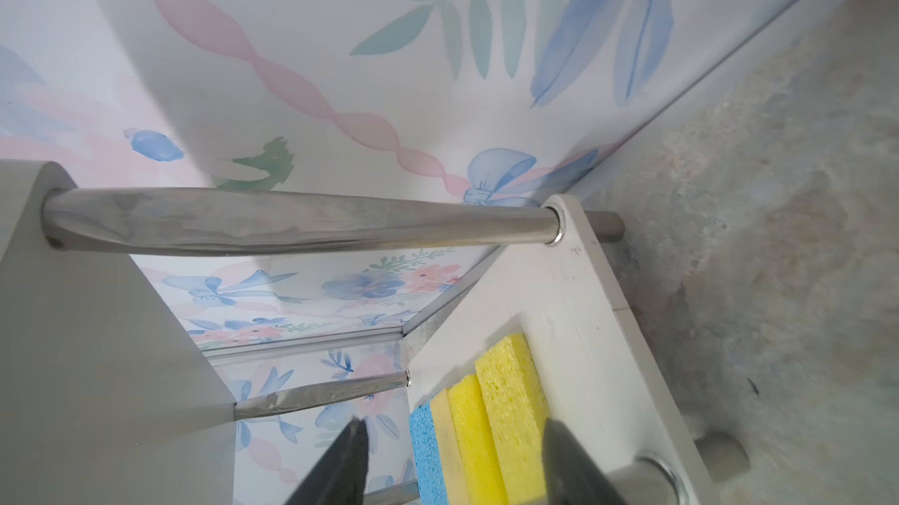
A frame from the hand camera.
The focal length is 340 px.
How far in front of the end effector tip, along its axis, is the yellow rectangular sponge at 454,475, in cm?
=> 16.9
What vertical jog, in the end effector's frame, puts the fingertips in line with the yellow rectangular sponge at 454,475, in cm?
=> down 29.9
